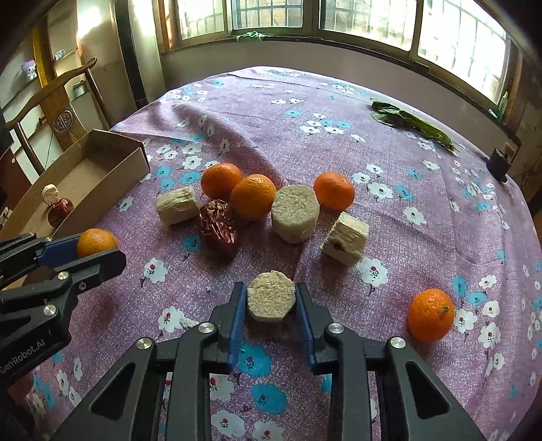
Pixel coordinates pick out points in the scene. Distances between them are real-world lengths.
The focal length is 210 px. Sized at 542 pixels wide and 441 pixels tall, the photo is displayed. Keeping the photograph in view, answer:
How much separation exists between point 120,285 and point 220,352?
0.116 metres

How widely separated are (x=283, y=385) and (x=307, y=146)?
23.3 centimetres

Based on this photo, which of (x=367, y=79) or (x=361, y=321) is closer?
(x=361, y=321)

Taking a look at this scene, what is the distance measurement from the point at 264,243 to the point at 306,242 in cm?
3.0

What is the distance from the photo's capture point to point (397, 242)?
0.150 metres

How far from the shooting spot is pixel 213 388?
3.73 inches

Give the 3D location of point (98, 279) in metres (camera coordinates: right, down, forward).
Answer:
(-0.098, 0.026, 0.088)

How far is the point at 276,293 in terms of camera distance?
0.114 m

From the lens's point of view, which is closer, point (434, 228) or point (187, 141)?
point (434, 228)

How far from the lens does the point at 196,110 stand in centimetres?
26.8

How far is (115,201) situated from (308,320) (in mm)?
222

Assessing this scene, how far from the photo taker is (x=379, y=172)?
0.201 metres

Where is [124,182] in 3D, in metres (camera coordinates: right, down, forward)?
(-0.156, -0.056, 0.182)

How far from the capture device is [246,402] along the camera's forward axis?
0.091 metres

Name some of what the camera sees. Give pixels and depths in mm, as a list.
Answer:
- pale round chunk [270, 300]: 112 mm

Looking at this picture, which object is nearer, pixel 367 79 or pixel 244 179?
pixel 244 179

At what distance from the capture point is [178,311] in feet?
0.400

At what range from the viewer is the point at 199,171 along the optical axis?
205 millimetres
